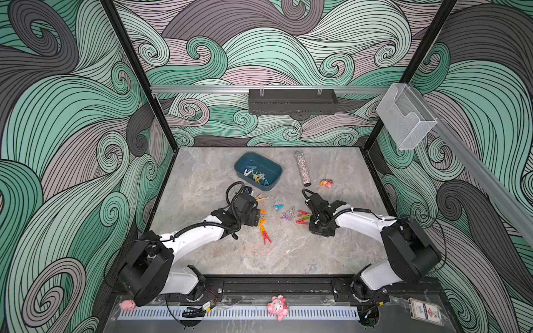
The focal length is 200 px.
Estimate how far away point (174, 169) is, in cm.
113.6
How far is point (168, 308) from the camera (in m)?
0.712
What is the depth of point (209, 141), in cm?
122.9
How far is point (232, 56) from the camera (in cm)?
87.2
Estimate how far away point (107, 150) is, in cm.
73.6
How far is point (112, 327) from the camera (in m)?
0.685
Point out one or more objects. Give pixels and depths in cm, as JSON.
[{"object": "red clothespin", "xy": [266, 236], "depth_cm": 87.8}, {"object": "red clothespin", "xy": [301, 213], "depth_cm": 95.2}, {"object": "grey clothespin", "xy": [290, 213], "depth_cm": 95.0}, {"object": "black base rail", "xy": [212, 288], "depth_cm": 75.1}, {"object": "white slotted cable duct", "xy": [164, 313], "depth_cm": 71.1}, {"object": "teal storage box", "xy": [259, 171], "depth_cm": 111.1}]
